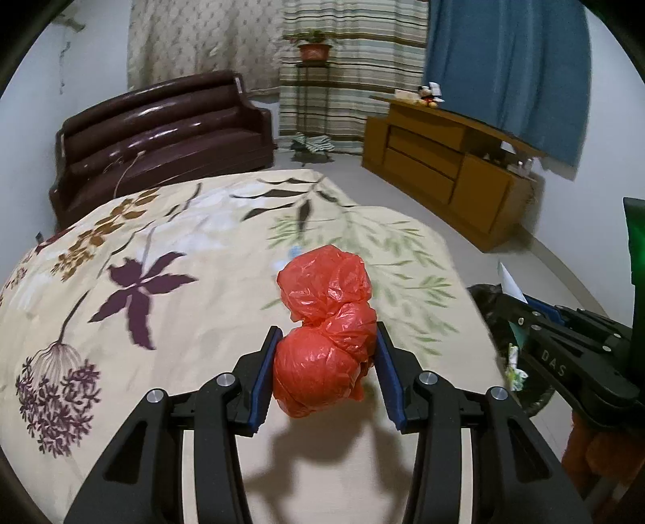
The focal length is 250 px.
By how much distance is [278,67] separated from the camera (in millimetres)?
1836

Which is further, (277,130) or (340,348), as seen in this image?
(277,130)

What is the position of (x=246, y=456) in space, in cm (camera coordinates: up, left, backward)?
(-11.0, 4.8, -11.2)

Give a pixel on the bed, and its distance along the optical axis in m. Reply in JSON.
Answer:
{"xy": [169, 258], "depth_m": 0.228}

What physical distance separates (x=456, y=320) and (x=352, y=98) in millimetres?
2413

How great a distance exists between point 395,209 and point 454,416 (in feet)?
5.276

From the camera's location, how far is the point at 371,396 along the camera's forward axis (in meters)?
0.147

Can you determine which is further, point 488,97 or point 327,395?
point 488,97

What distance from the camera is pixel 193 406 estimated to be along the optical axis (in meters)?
0.063

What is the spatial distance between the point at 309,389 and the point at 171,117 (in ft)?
8.029

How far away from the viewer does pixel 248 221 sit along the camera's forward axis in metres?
0.282

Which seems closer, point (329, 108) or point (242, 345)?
point (242, 345)

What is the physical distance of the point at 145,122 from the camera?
1406mm

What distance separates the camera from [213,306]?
19.2cm

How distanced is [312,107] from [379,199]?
1.185m

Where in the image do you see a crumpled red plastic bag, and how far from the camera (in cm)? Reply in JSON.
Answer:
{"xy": [327, 327], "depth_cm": 10.3}

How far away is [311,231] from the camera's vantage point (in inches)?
10.76

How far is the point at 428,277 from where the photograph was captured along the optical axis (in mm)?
226

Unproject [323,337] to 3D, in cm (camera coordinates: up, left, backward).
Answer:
(-2.7, 0.1, -9.9)
